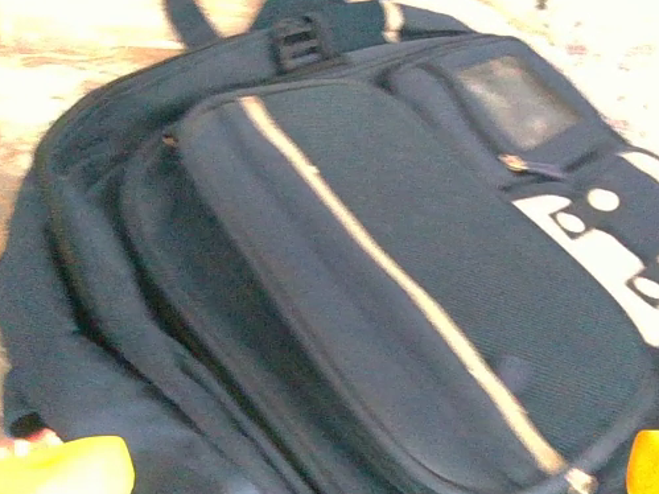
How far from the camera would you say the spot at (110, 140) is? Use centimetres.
24.8 cm
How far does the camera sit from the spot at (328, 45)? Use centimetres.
34.1 cm
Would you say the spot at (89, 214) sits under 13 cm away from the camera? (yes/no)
no
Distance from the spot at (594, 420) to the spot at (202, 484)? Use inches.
6.2 in
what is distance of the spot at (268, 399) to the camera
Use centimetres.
20.5 cm
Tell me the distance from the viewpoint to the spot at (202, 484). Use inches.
7.5 in
